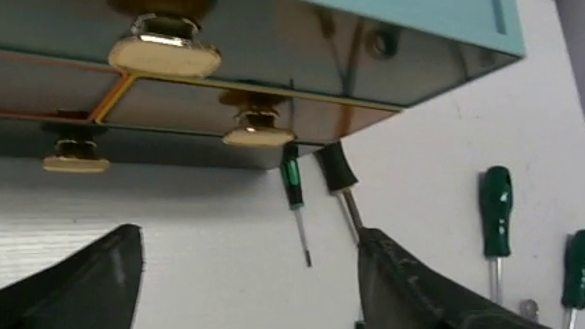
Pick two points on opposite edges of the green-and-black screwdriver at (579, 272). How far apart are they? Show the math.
Real span ≈ 9.8 cm
Opposite edges: (577, 312), (582, 229)
Span in pixels = √((582 − 577)² + (312 − 229)²) = 83 px
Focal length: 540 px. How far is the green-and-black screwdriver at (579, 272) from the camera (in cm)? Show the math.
Depth = focal length × real span / span in pixels = 540 × 9.8 / 83 = 63.8 cm
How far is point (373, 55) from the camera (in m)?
0.234
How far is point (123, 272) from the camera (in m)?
0.131
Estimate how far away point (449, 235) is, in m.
0.541
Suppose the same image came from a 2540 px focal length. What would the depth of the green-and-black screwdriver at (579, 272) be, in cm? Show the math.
Depth = focal length × real span / span in pixels = 2540 × 9.8 / 83 = 299.9 cm
